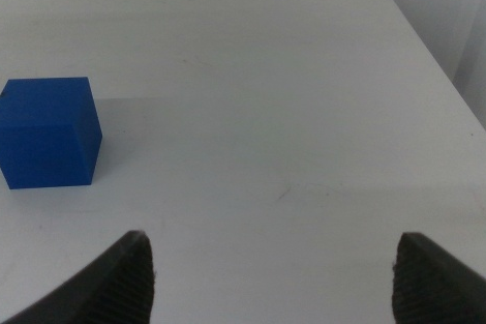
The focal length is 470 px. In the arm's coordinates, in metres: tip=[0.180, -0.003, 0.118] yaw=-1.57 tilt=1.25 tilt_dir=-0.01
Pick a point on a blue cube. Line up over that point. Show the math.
Blue cube: at (43, 133)
Going straight down, the gripper lands: below the picture
Error right in the picture ≈ -0.126 m
Error up in the picture ≈ 0.142 m
Picture right, in the arm's axes = (cos(yaw), sin(yaw)) = (cos(-1.57), sin(-1.57)) = (0.001, -1.000)
Picture up, in the arm's axes = (-sin(yaw), cos(yaw)) = (1.000, 0.001)
Move = error right × picture right + error up × picture up = -0.126 × (0.001, -1.000) + 0.142 × (1.000, 0.001) = (0.142, 0.126) m
Target = tip + move = (0.180, -0.003) + (0.142, 0.126) = (0.322, 0.123) m
Distance to move = √(0.142² + 0.126²) = 0.190 m
Lined up already (within 0.02 m)? 0.190 ≥ 0.02, so no
